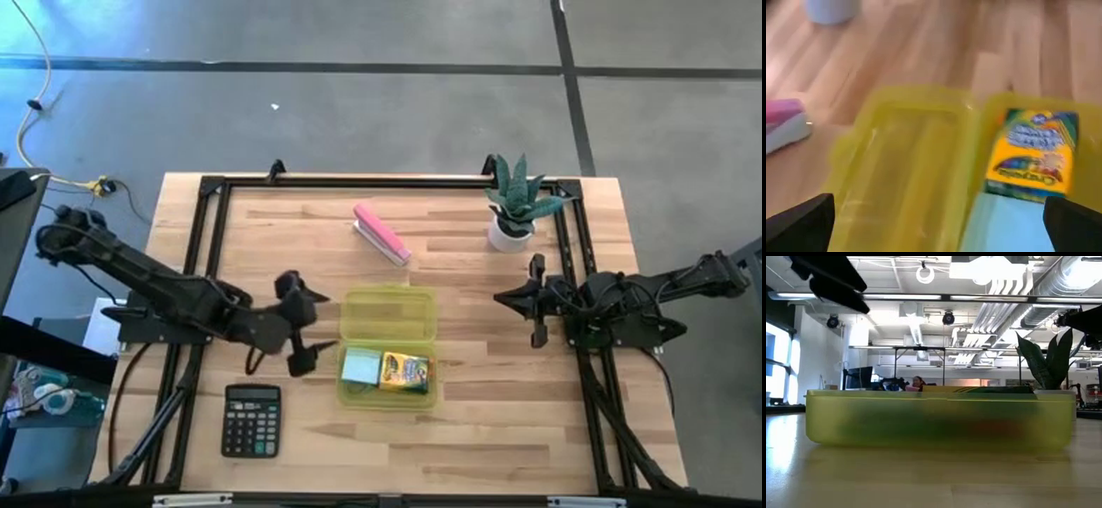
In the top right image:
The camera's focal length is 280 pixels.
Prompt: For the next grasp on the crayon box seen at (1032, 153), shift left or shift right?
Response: Right

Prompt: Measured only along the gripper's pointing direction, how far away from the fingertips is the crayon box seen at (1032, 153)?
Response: 16.6 centimeters

